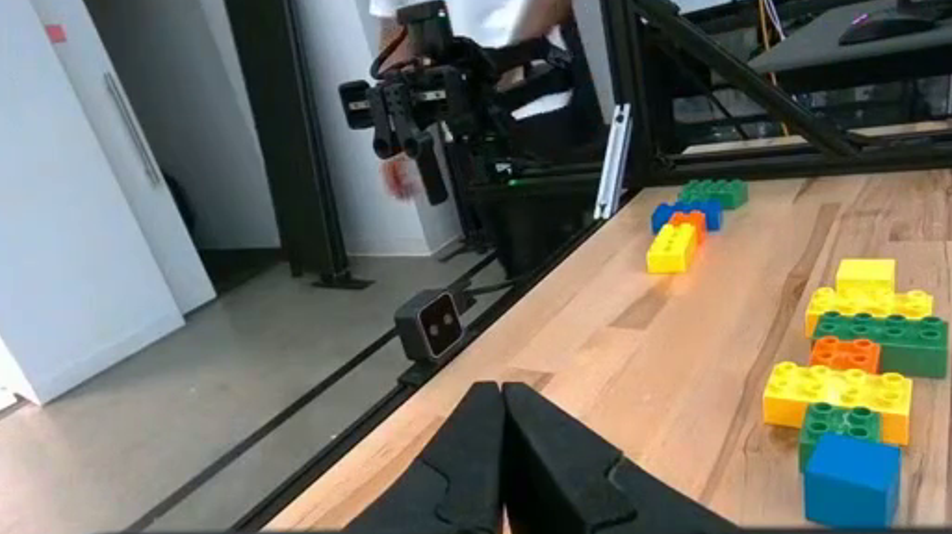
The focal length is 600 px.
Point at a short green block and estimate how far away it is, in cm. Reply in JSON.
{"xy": [832, 419], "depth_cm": 29.0}
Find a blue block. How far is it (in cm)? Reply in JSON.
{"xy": [852, 471], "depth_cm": 25.1}
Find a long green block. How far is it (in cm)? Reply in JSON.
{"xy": [913, 340], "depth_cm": 33.5}
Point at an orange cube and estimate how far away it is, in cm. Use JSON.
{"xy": [839, 355], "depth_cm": 33.6}
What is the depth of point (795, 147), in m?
0.690
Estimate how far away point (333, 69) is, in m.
2.538
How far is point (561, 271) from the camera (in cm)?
59.3
